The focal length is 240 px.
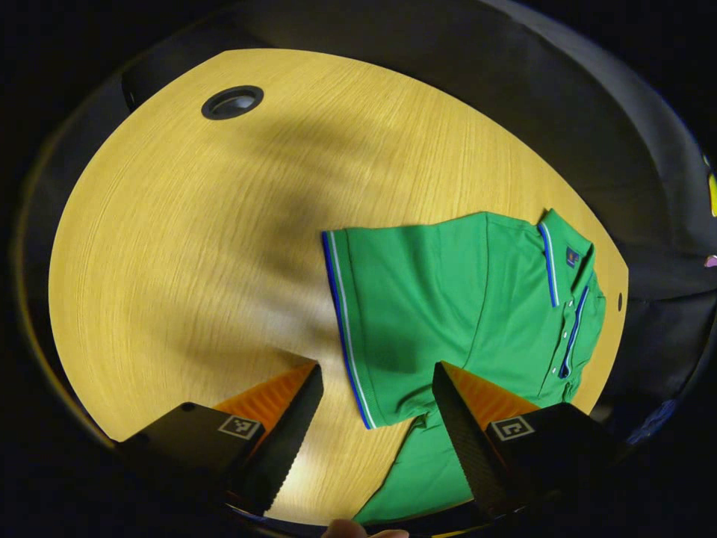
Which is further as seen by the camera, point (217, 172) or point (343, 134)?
point (343, 134)

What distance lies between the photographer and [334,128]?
155mm

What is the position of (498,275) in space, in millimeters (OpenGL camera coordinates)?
(115, -6, -173)

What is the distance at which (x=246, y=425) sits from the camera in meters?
0.06

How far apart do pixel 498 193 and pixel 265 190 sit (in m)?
0.20

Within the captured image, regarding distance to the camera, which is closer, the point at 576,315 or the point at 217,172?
the point at 217,172

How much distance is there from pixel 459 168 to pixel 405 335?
0.16m

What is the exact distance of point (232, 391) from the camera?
12.0cm

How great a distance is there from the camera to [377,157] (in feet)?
0.53

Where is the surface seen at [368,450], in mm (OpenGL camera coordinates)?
(2, -162, -135)

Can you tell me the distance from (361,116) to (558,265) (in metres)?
0.26

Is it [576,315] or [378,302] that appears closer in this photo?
[378,302]

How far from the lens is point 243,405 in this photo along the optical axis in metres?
0.09

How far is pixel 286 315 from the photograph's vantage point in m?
0.14

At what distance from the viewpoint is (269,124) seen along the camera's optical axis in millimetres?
143

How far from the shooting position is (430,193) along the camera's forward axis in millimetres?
168

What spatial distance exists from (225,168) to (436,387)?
22.0 cm

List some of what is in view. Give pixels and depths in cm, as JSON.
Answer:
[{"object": "sleeve", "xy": [394, 329], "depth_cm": 14.6}]
